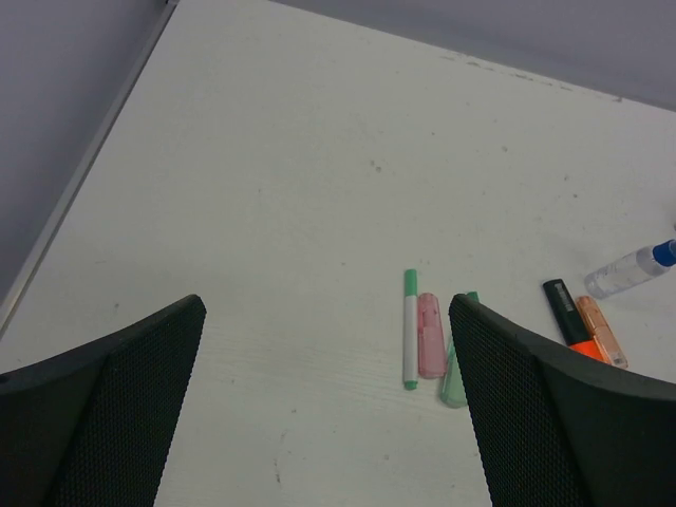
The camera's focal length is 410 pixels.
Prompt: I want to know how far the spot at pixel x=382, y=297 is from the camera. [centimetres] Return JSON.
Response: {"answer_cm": 43.1}

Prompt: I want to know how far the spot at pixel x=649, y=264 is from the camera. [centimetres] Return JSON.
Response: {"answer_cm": 39.9}

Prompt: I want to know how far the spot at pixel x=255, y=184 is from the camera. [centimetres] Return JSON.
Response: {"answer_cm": 46.1}

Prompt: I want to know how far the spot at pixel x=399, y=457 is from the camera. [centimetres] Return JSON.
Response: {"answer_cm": 37.1}

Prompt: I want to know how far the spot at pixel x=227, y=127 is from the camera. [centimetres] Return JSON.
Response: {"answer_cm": 48.5}

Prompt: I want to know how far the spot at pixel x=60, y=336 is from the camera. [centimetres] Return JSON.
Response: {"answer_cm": 36.6}

